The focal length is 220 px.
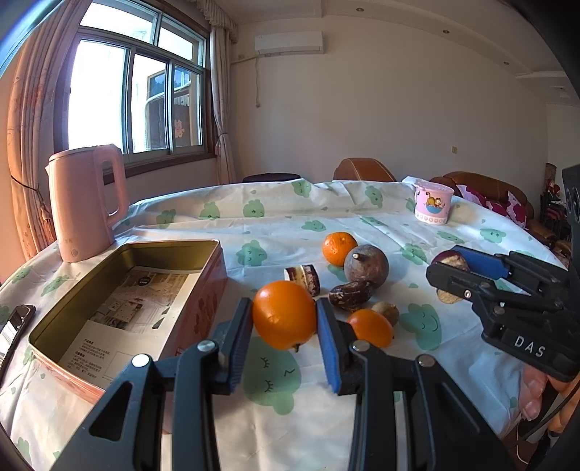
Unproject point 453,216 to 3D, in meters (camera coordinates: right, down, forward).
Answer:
(0.419, -0.078, 0.427)

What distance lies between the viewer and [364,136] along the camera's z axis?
220.7 cm

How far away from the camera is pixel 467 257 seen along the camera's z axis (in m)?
0.137

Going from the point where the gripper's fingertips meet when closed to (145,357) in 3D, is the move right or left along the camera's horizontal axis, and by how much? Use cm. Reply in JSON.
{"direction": "left", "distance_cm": 5.1}

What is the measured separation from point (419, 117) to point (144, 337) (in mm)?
2992

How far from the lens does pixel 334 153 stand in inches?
92.98

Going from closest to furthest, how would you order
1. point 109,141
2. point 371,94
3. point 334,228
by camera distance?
1. point 334,228
2. point 109,141
3. point 371,94

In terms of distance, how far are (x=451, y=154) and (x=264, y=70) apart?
254.8 cm

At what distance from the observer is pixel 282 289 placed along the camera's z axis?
0.372ft

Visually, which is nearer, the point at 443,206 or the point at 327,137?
the point at 443,206

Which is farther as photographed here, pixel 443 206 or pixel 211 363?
pixel 443 206

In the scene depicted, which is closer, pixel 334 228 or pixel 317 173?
pixel 334 228

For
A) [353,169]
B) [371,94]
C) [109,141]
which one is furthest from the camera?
[371,94]

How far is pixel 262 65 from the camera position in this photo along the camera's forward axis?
6.497ft

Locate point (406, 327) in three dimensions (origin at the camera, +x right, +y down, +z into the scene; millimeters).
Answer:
(112, 73, 171)

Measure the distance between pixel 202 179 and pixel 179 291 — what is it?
81.64 inches

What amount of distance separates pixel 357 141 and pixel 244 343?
8.700 ft

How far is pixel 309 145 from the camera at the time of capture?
2363mm

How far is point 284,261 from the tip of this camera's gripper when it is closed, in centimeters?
16.1

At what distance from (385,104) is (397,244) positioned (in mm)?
2549

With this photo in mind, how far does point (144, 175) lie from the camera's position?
49.49 inches

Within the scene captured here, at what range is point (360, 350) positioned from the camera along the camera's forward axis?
0.074 m

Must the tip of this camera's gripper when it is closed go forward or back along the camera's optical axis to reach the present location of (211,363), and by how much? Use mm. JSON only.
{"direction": "back", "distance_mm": 60}

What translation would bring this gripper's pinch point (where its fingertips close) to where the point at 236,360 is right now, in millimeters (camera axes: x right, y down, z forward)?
(-18, 8, -56)

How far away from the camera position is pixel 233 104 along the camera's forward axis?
223.1 centimetres

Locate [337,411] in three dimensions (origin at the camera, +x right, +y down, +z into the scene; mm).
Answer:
(34, 103, 109)

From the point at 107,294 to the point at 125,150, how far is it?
1423mm
